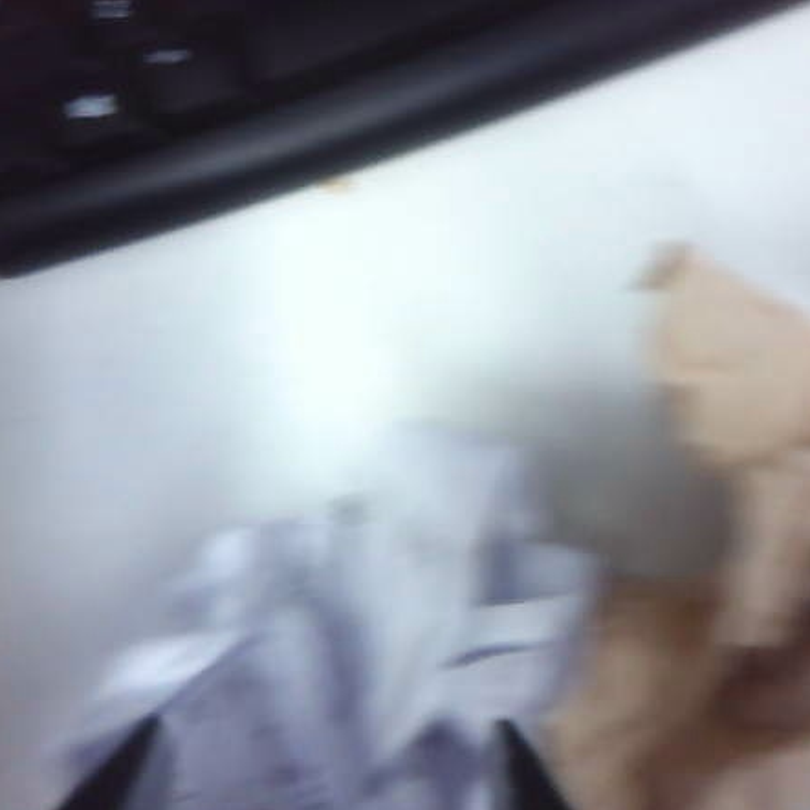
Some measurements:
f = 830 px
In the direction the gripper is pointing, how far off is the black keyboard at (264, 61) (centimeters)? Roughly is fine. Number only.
13
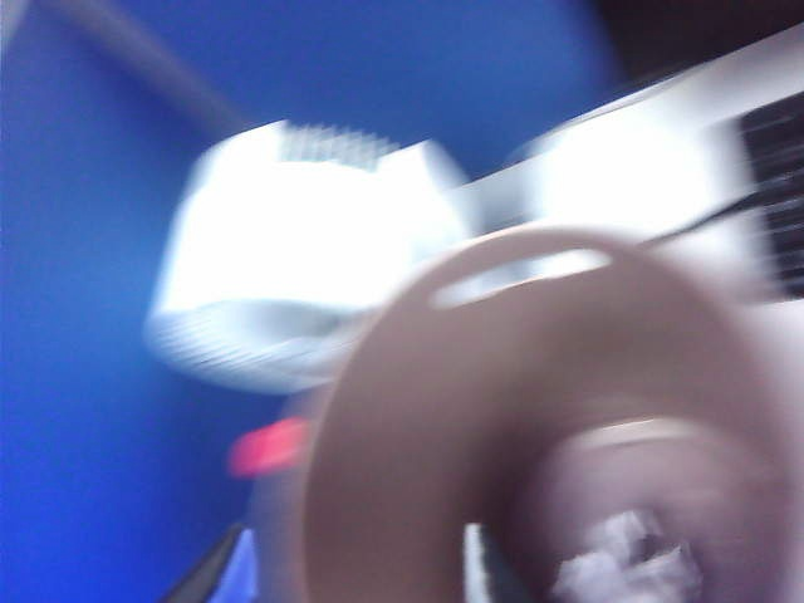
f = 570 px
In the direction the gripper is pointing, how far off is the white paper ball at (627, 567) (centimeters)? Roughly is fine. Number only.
17
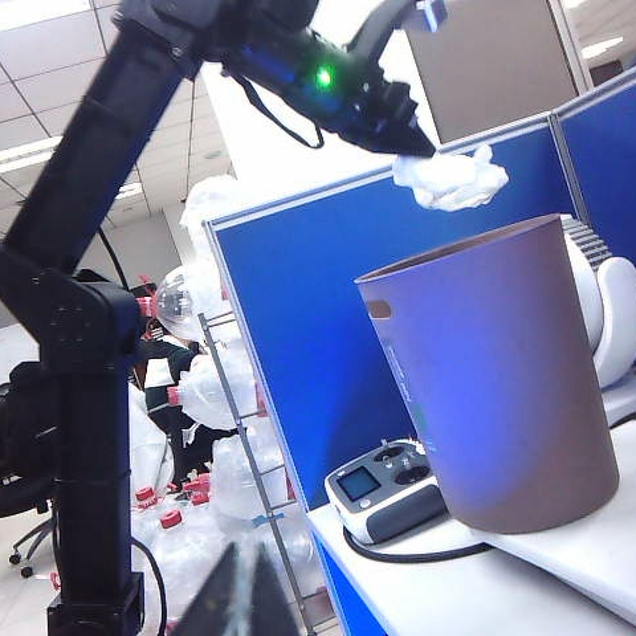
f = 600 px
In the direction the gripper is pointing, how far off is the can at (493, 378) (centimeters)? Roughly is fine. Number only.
35
